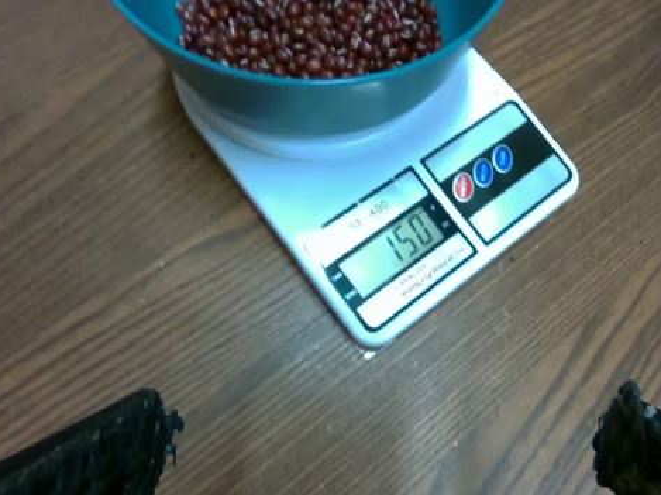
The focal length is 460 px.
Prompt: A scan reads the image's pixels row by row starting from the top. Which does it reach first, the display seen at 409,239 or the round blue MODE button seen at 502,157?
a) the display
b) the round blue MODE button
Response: b) the round blue MODE button

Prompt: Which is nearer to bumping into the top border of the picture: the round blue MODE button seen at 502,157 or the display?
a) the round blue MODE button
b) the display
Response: a) the round blue MODE button

